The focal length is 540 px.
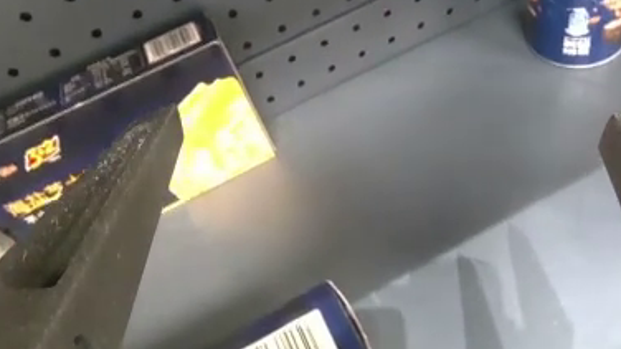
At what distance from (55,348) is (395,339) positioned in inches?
9.21

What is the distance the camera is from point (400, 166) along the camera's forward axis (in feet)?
1.142

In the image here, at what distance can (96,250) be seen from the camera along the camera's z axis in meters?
0.085

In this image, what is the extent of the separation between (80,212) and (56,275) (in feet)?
0.043

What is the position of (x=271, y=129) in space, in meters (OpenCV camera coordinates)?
(-0.027, -0.032, 0.395)

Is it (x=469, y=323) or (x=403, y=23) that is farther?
(x=403, y=23)

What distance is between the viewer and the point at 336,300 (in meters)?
0.187

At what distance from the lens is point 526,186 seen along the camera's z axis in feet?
1.044

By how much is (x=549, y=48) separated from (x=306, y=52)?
16.6cm

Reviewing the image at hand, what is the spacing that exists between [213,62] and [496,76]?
0.195 metres

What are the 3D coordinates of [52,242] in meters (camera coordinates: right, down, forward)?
(-0.039, 0.010, 0.086)

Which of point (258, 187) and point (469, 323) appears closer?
point (469, 323)

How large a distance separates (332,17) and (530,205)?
17.7 centimetres

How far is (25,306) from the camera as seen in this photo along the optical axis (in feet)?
0.246

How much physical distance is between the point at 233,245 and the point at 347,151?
0.318 feet

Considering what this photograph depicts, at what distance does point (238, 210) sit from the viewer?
1.175 feet

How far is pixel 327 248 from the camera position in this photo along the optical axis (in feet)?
1.069

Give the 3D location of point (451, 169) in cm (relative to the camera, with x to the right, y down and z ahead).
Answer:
(8.9, -0.3, 33.7)

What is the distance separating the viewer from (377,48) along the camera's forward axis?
1.291 ft

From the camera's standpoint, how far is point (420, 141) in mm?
356

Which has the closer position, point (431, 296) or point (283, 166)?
point (431, 296)
